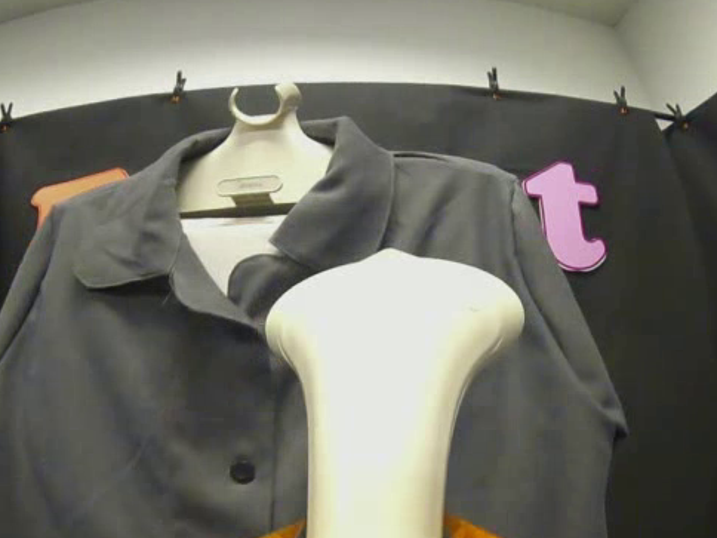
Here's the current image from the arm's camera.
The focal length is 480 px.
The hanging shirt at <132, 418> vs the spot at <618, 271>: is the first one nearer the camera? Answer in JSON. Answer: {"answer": true}
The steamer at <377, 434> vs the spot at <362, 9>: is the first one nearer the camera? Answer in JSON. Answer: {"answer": true}
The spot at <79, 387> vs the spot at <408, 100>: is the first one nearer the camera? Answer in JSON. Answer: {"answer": true}
